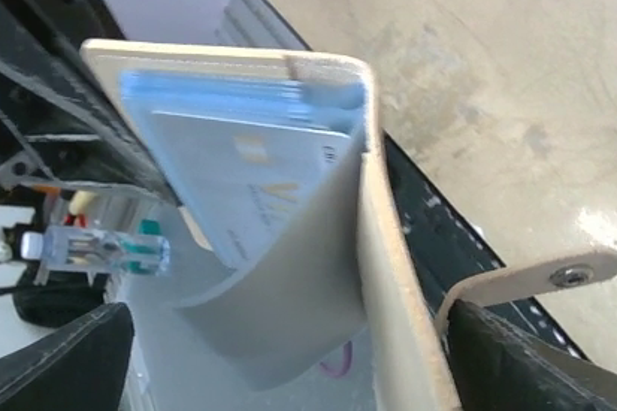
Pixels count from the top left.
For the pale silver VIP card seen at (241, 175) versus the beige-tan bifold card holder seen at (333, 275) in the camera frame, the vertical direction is up.
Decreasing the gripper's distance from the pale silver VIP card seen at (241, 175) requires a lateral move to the left.
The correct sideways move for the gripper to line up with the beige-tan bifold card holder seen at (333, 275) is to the right.
